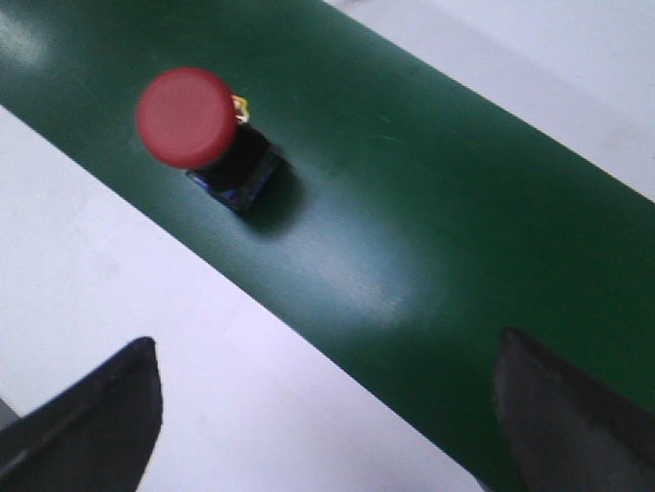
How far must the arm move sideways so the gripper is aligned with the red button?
Left 4.4 centimeters.
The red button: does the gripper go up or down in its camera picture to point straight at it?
Up.
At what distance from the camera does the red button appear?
About 14.5 centimeters.
